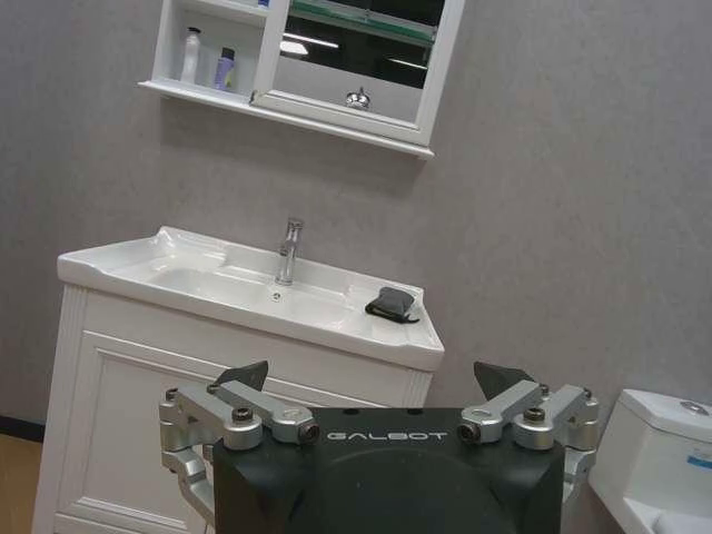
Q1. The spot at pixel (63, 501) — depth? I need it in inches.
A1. 37.5 inches

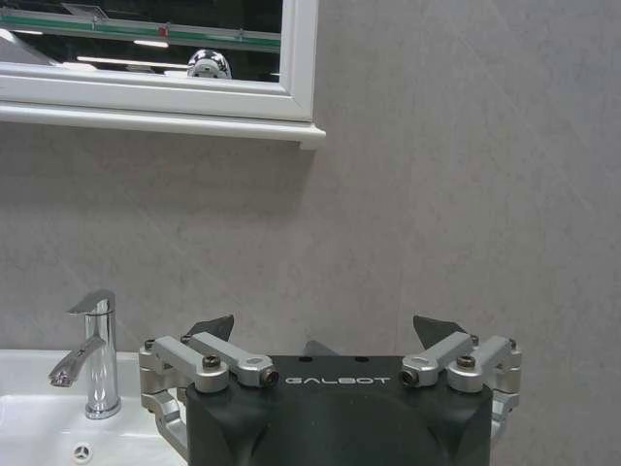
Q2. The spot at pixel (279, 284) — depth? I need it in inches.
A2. 26.1 inches

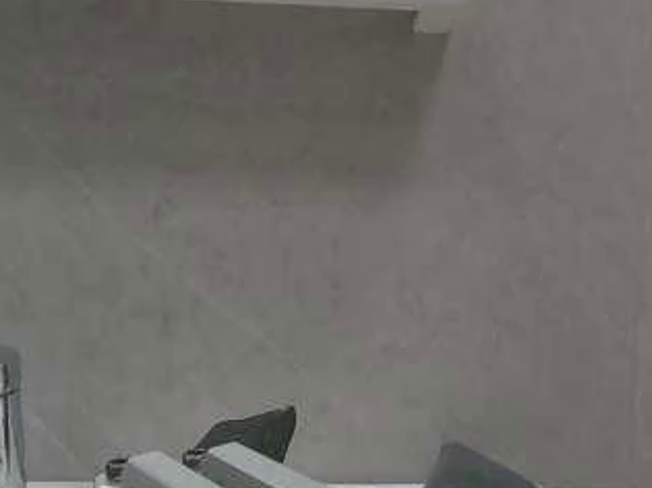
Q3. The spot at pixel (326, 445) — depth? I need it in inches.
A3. 26.4 inches

